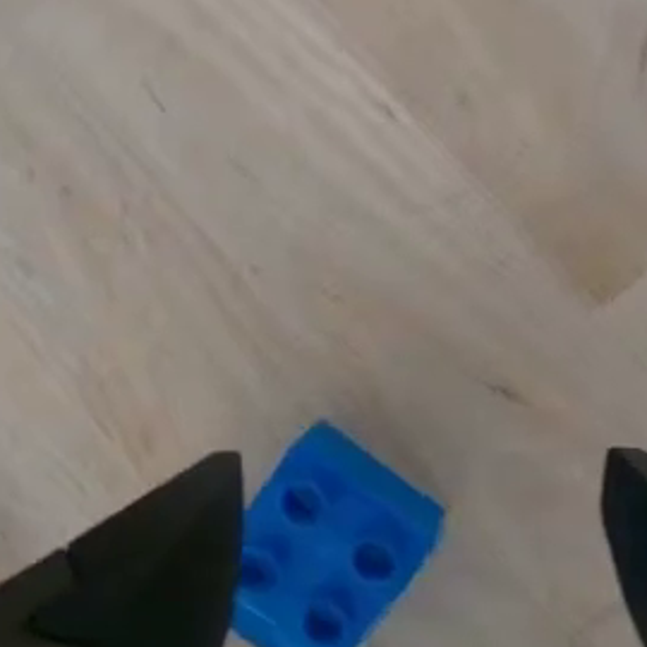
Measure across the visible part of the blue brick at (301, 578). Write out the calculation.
Real size ≈ 3.8 cm
Opposite edges: (253, 644), (385, 467)
Apparent size = √((385 − 253)² + (644 − 467)²) = 221 px
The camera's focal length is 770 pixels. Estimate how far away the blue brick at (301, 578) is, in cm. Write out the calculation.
Distance from the camera = focal length × real size / apparent size = 770 × 3.8 / 221 = 13.2 cm
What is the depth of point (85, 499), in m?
0.169
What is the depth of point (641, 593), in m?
0.094
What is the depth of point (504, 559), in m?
0.150
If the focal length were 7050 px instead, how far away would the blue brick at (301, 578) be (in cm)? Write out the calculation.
Distance from the camera = focal length × real size / apparent size = 7050 × 3.8 / 221 = 121.2 cm
